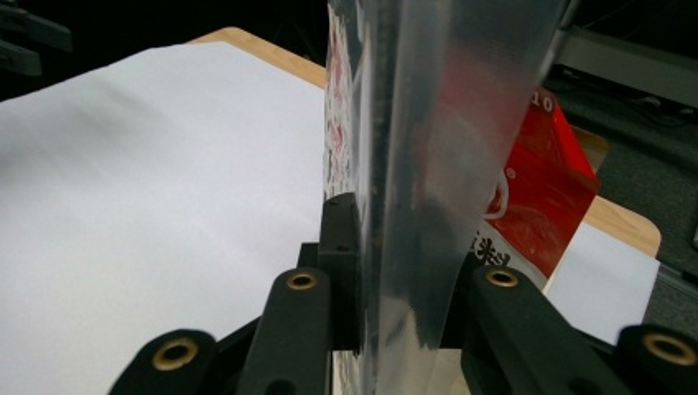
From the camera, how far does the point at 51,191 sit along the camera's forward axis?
0.397 metres

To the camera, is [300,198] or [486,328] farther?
[300,198]

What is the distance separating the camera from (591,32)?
1398 mm

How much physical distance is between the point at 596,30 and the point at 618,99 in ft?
1.570

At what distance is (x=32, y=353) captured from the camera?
11.24 inches

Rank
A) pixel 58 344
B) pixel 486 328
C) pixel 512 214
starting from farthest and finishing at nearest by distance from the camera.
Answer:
pixel 58 344 → pixel 512 214 → pixel 486 328

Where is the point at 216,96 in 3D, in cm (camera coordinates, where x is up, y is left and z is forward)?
(15.0, 19.6, 52.9)

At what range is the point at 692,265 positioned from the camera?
1.137m

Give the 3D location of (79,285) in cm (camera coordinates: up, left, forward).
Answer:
(-8.1, 24.6, 32.5)

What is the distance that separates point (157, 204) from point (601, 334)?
450mm

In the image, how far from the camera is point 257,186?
411 mm

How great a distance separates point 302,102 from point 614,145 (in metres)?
1.560

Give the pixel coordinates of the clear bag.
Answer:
[412, 165]

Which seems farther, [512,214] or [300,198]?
[300,198]

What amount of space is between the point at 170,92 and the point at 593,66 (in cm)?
156.5

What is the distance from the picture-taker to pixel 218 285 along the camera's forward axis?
32.8 centimetres

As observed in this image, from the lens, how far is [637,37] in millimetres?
1415

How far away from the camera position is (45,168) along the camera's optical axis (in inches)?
16.60

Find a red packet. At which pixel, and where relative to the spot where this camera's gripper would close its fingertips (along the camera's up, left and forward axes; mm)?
(544,190), offset (10, -85, 59)
